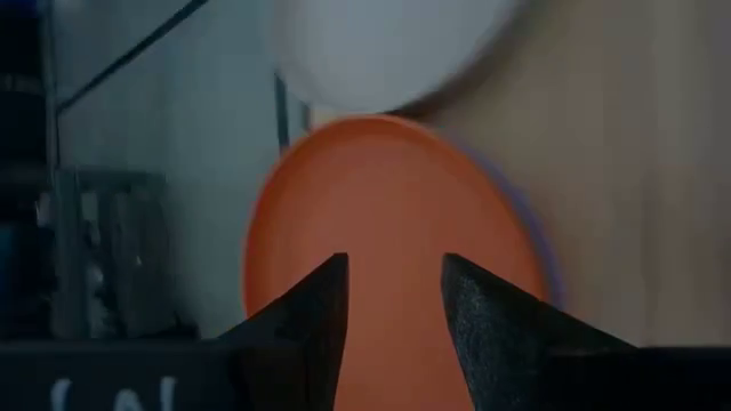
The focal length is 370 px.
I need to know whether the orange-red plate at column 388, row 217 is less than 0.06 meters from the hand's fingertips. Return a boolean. false
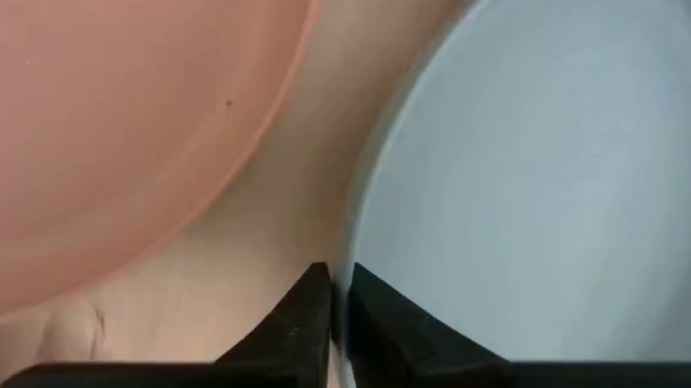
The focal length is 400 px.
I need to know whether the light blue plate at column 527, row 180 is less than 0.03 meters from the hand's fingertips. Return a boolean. false
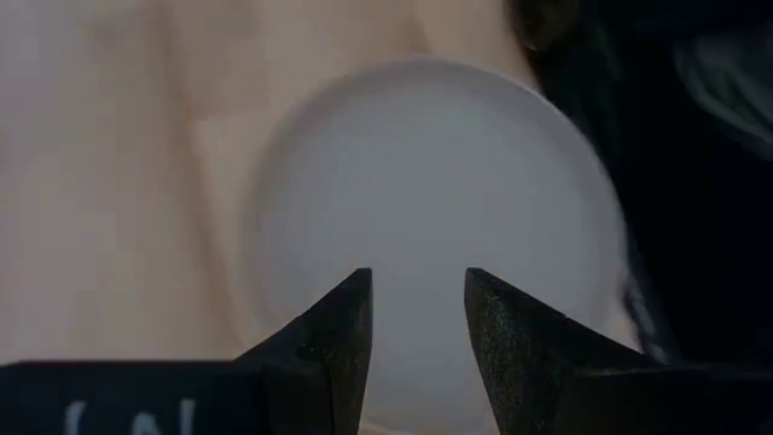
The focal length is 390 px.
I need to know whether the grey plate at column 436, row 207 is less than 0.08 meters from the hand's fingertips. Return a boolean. false
